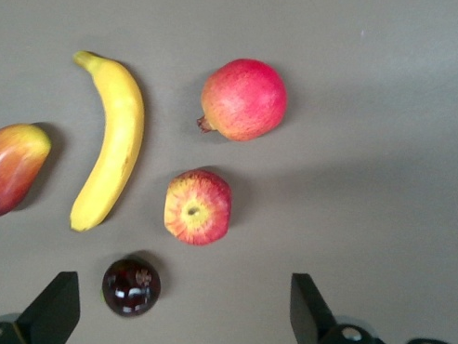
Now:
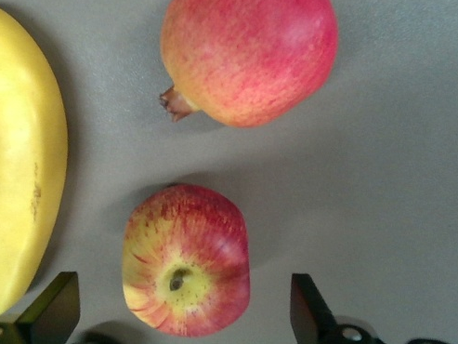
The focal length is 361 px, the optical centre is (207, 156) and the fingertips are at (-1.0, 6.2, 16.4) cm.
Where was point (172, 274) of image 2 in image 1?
[189, 208]
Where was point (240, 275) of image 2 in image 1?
[223, 212]
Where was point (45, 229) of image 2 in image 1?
[123, 182]
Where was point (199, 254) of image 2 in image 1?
[205, 198]
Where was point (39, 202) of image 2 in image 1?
[126, 166]
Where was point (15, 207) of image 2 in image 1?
[113, 166]
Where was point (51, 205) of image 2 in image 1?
[129, 169]
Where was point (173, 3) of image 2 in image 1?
[209, 78]
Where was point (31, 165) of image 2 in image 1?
[126, 145]
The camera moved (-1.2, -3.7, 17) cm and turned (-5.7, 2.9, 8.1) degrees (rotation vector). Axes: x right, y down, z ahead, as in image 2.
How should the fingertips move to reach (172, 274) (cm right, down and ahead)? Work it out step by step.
Match in image 1: (189, 208)
Lens distortion: small
With the camera's turn undone = (189, 208) rotated by (5.7, -2.9, -8.1) degrees = (176, 175)
Disparity in y = 175 − 274 = -99 px
Pixels from centre = 175 − 156 = 19 px
Depth = (focal length × move down − pixels from centre × move ahead) / disparity = (361 × (-3.7) − 19 × 17) / (-99) = (-1335.7 − 323) / (-99) = -1658.7 / (-99) = 16.8 cm
Right of the camera = (x − centre x) × depth / focal length = (172 − 207) × 16.8 / 361 = -1.6 cm
Down from the camera = (y − centre y) × depth / focal length = (274 − 156) × 16.8 / 361 = 5.5 cm
Offset = (right, down, depth) − fingertips = (-1.6, 5.5, 16.8) − (-1.0, 6.2, 16.4) = (-0.6, -0.7, 0.4) cm
Would the fingertips close on that exact spot? yes
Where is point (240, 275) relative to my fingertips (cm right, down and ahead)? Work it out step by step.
Match in image 1: (223, 212)
Lens distortion: small
With the camera's turn undone = (223, 212) rotated by (5.7, -2.9, -8.1) degrees = (210, 174)
Disparity in y = 174 − 275 = -101 px
Pixels from centre = 174 − 156 = 18 px
Depth = (focal length × move down − pixels from centre × move ahead) / disparity = (361 × (-3.7) − 18 × 17) / (-101) = (-1335.7 − 306) / (-101) = -1641.7 / (-101) = 16.3 cm
Right of the camera = (x − centre x) × depth / focal length = (240 − 207) × 16.3 / 361 = 1.5 cm
Down from the camera = (y − centre y) × depth / focal length = (275 − 156) × 16.3 / 361 = 5.4 cm
Offset = (right, down, depth) − fingertips = (1.5, 5.4, 16.3) − (-1.0, 6.2, 16.4) = (2.5, -0.8, -0.1) cm
Would the fingertips close on that exact spot? maybe
